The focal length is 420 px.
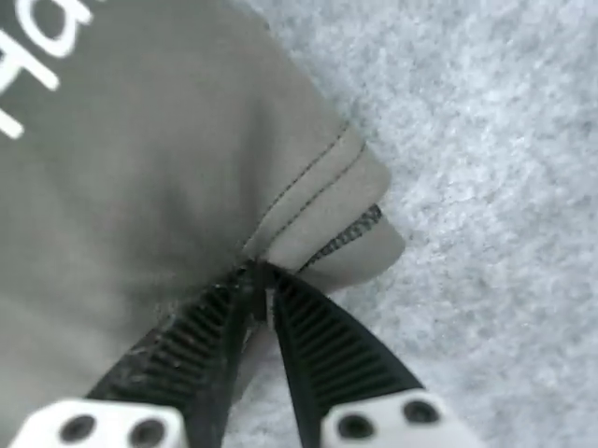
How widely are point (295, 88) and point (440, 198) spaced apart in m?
0.049

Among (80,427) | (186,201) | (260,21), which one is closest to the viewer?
(80,427)

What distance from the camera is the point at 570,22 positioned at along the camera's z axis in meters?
0.095

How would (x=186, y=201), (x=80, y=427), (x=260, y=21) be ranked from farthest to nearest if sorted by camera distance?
(x=186, y=201)
(x=260, y=21)
(x=80, y=427)

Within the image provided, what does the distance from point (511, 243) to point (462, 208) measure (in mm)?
18

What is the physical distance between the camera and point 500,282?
0.412 feet

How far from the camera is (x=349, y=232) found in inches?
4.63

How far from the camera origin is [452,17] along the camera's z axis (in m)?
0.096

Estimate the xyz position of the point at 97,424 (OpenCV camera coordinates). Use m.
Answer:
(-0.034, 0.036, 0.073)

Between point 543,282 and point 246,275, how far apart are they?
0.285 feet

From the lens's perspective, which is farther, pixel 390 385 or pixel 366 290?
pixel 366 290

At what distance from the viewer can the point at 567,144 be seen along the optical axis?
10.7 cm

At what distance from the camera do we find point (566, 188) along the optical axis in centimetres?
11.2

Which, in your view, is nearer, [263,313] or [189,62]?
[189,62]

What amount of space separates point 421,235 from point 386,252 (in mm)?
11

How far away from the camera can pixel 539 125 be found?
0.345 ft

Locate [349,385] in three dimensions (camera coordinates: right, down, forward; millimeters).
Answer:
(11, 34, 87)

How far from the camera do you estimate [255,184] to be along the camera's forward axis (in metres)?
0.115

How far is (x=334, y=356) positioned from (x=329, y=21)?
2.98 inches

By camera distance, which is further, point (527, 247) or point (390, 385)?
point (527, 247)

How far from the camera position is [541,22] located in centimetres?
9.5

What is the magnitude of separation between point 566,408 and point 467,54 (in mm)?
127

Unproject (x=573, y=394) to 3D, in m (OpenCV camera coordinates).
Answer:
(0.095, 0.060, 0.144)
